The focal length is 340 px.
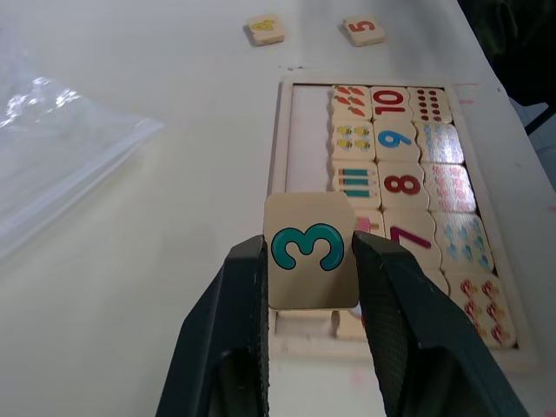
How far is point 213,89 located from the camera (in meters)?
0.264

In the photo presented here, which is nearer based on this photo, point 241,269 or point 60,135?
point 241,269

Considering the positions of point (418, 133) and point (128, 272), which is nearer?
point (128, 272)

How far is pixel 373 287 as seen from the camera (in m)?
0.083

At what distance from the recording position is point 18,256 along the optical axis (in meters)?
0.187

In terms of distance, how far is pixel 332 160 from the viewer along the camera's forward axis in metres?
0.218

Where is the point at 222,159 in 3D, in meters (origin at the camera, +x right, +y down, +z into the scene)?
(-0.036, -0.032, 0.226)

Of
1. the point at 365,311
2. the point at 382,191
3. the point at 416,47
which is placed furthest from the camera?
the point at 416,47

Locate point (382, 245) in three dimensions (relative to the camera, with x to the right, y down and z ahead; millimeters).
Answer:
(26, 10, 87)

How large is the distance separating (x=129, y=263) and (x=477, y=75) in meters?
0.286

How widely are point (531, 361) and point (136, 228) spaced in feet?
0.692

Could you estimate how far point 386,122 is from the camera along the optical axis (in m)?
0.235

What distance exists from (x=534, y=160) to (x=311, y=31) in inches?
8.06

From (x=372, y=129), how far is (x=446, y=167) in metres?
0.053

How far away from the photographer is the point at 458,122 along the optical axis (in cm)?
23.7

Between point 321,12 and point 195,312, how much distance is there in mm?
329

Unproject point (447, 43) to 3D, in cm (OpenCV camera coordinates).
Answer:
(14.6, -14.1, 29.1)

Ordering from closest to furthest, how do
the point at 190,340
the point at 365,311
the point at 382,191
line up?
the point at 190,340
the point at 365,311
the point at 382,191

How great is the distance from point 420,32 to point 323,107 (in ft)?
0.442

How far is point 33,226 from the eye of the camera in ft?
0.629

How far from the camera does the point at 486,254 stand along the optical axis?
18.2 cm

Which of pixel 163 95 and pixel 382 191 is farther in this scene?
pixel 163 95

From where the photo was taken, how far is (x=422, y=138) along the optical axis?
0.226 metres
